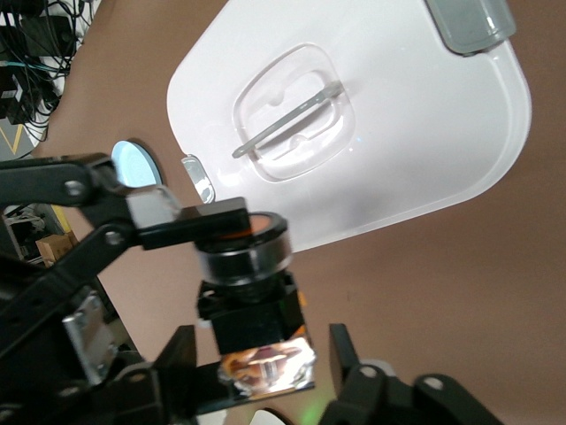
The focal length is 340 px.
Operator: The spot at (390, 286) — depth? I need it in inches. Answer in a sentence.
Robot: The estimated depth of the spot at (390, 286) from the camera is 19.1 in.
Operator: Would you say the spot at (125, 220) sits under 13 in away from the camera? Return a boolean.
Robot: True
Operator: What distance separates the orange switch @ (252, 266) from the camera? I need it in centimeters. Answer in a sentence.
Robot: The camera is separated from the orange switch @ (252, 266) by 16.0 cm.
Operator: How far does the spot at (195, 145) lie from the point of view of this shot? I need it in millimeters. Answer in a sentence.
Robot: The depth of the spot at (195, 145) is 396 mm.
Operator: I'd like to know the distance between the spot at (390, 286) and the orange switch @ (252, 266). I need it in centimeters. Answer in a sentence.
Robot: From the spot at (390, 286) to the orange switch @ (252, 266) it is 37.3 cm.
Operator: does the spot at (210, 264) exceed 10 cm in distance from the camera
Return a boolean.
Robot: True
